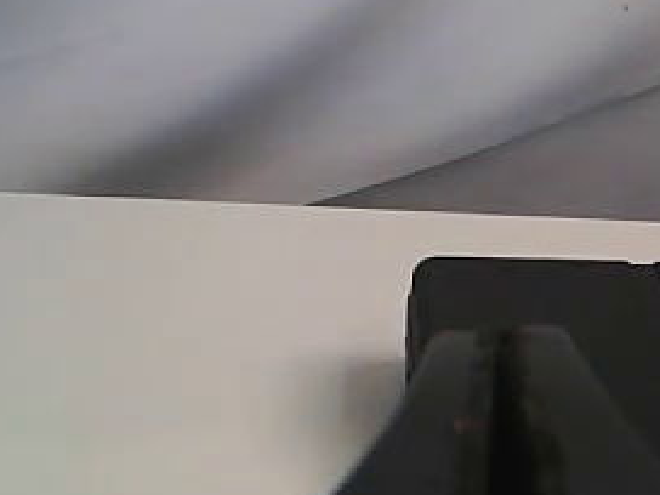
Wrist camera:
Looking through the camera, the surface at (437, 282) is about 0.523 m away.
The surface at (161, 384) lies at a distance from the surface at (195, 452) of about 0.054 m.
Judging by eye, the surface at (510, 433) is 0.101 m from the camera.
Looking at the surface at (481, 379) and the surface at (195, 452), the camera sits closer to the surface at (481, 379).
Looking through the camera, the surface at (20, 173) is about 0.934 m away.
A string stretched from the surface at (510, 433) to the surface at (20, 173) would measure 0.871 m.
